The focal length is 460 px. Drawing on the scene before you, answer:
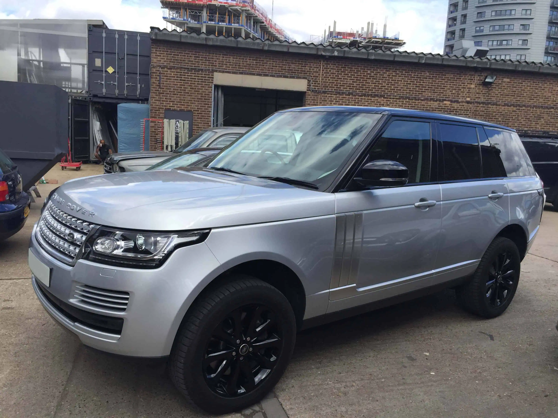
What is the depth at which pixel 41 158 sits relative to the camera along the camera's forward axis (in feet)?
26.9

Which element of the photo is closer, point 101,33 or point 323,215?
point 323,215

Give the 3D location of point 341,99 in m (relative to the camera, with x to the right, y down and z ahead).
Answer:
(2.09, -3.67, 15.59)

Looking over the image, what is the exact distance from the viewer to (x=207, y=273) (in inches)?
93.3

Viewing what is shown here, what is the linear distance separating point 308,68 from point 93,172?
332 inches

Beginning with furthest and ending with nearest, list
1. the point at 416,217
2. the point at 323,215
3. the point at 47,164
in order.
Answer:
the point at 47,164 > the point at 416,217 > the point at 323,215

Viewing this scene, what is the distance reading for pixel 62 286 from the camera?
246 centimetres

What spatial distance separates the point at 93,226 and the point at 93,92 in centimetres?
1858

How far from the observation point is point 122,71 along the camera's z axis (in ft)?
62.5

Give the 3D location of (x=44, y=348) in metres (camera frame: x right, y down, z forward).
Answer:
(-1.68, 1.00, 3.33)

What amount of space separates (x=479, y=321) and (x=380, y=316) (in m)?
0.94

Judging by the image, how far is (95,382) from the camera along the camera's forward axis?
291cm

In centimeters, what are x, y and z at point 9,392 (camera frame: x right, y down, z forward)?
(-160, 110, 276)

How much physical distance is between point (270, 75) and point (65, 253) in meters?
13.5

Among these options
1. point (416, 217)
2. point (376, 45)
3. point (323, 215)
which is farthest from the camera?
point (376, 45)

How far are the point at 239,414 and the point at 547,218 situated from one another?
10.6 metres

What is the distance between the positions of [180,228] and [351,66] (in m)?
14.2

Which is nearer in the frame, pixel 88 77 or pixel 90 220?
pixel 90 220

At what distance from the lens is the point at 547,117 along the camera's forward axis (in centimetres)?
1680

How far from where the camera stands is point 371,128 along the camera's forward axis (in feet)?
10.8

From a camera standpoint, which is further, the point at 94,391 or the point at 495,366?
the point at 495,366

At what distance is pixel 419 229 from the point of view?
3447 millimetres

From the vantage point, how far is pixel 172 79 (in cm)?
1462
